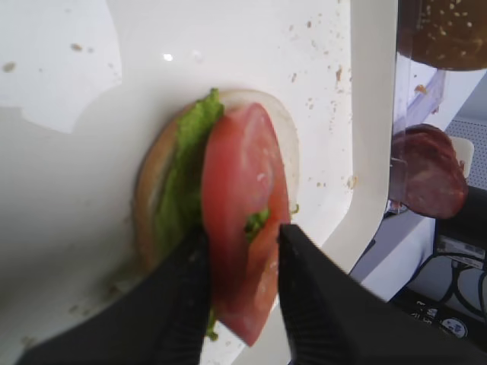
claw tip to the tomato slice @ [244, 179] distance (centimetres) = 2.6
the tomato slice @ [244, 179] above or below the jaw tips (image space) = above
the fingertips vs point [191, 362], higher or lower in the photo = higher
